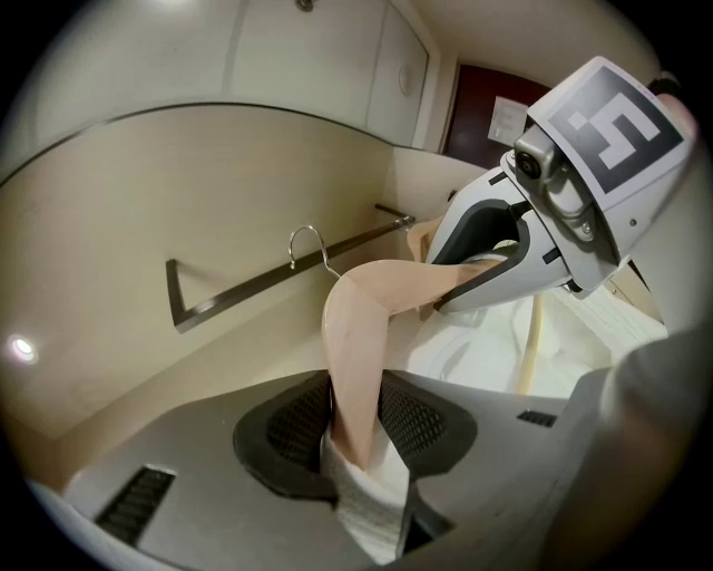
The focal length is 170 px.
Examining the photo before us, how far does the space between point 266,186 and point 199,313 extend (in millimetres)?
319

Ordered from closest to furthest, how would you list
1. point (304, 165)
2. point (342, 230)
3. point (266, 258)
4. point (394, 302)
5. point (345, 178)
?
point (394, 302), point (304, 165), point (266, 258), point (345, 178), point (342, 230)

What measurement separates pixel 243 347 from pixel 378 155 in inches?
32.36

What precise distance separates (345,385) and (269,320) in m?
0.509

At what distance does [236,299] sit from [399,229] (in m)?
0.519

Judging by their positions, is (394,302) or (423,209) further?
(423,209)

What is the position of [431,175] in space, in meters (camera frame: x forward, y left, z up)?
(0.580, -0.308, 0.439)

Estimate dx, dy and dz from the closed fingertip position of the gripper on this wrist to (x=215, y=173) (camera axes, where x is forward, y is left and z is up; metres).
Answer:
(0.128, 0.285, 0.272)

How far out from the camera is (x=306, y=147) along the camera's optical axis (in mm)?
356

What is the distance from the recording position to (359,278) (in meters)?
0.107

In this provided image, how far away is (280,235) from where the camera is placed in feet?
1.467

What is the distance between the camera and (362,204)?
0.671 metres

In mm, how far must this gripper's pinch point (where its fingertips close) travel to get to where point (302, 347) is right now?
408

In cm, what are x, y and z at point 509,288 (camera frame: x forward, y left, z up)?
(8.7, -10.0, -0.3)

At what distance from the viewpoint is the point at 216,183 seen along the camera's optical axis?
9.87 inches

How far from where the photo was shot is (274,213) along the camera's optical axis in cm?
39.8

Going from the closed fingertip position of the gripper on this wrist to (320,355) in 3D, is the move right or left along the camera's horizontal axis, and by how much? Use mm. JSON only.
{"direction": "left", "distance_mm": 109}

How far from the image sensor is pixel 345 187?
0.547 meters

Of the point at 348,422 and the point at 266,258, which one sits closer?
the point at 348,422

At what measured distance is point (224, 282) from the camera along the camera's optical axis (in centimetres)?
37.5

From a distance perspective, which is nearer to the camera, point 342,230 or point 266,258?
point 266,258

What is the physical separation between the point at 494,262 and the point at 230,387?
0.552 m

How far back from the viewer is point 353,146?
46.3 cm

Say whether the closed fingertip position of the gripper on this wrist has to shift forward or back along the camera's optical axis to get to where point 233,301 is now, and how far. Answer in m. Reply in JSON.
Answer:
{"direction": "forward", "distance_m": 0.106}

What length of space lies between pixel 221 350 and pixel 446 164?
99.4 centimetres

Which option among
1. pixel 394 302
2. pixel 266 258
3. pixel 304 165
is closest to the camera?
pixel 394 302

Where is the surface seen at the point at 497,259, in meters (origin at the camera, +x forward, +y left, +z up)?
(0.110, -0.113, 0.020)
